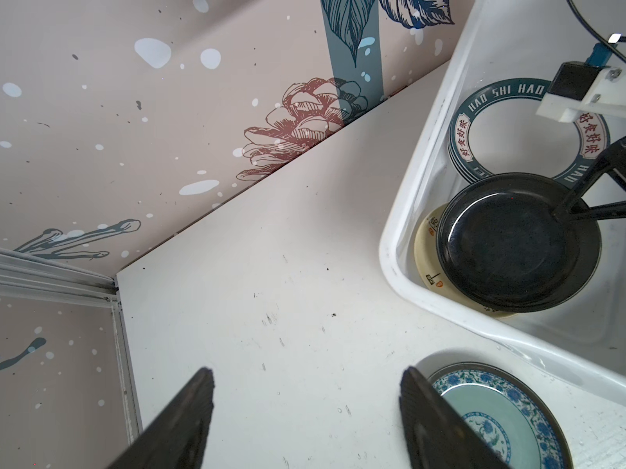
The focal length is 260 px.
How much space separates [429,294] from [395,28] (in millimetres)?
389

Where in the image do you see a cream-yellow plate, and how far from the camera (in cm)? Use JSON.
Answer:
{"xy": [425, 252], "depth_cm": 37.0}

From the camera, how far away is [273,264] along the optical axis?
0.425m

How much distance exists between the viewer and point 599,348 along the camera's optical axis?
30.9 cm

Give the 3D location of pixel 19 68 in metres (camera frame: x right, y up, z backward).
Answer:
(-0.276, 0.146, -0.236)

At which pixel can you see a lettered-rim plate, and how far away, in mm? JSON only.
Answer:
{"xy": [500, 94], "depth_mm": 399}

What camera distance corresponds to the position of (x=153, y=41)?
0.891 ft

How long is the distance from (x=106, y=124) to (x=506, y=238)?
499 mm

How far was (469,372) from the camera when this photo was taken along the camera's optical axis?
321 mm

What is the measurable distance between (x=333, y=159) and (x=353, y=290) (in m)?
0.214

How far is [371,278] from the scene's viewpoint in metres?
0.387

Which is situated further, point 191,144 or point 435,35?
point 435,35

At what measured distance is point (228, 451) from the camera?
0.355 m

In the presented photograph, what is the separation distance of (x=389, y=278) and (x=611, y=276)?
0.988 ft

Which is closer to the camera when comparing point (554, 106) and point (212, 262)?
point (554, 106)

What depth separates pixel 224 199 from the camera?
495 mm

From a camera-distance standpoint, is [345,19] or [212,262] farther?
[212,262]

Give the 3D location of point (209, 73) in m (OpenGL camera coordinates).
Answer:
(-0.130, 0.189, -0.323)

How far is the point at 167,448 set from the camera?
65mm
